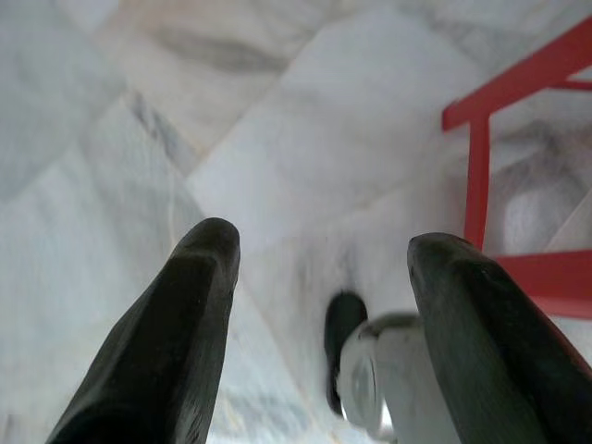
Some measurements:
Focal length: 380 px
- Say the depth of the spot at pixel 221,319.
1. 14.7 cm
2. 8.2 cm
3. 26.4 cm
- 2
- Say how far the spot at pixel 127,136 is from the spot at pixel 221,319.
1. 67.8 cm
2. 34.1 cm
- 1
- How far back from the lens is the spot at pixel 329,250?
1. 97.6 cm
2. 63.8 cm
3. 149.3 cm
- 2
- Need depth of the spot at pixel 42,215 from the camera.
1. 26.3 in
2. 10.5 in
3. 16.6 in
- 1
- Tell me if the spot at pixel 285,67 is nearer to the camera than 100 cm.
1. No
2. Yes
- 2
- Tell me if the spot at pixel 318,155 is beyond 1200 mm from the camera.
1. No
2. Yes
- 1
